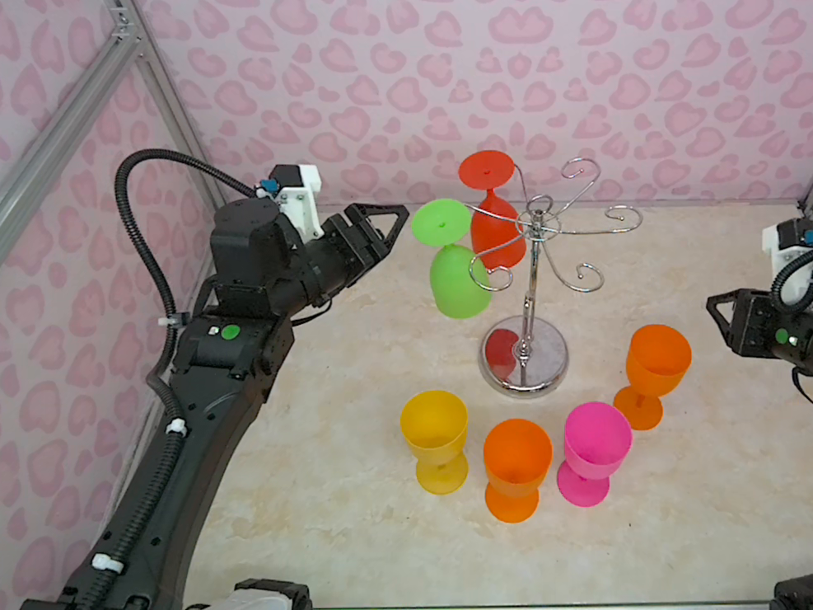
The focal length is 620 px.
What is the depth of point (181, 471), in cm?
45.0
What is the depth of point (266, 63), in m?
1.023
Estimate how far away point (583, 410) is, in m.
0.781
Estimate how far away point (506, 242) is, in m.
0.743
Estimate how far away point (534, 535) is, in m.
0.836
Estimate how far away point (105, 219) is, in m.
0.919
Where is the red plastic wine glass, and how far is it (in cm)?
(502, 241), 74.2 cm
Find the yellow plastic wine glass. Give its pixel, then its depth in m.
(436, 431), 0.832 m
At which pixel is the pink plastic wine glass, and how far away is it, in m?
(596, 438), 0.805 m
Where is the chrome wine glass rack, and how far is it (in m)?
(516, 351), 1.005 m
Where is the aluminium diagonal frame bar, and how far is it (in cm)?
(120, 42), 90.6 cm
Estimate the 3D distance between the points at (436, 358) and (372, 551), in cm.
30.2
